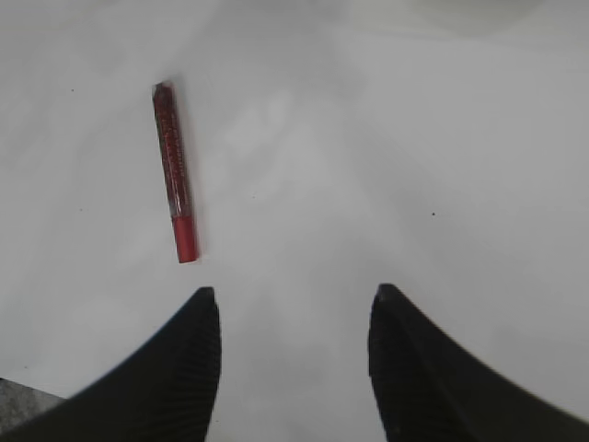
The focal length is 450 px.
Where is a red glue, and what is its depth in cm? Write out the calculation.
Location: (175, 182)
Opposite edges: (161, 82), (190, 262)
Span in pixels = √((190 − 161)² + (262 − 82)²) = 182 px
True span ≈ 13.0 cm
Depth = focal length × true span / span in pixels = 450 × 13.0 / 182 = 32.1 cm
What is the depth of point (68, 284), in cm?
35.1
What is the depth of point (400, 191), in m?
0.300
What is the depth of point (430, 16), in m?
0.297
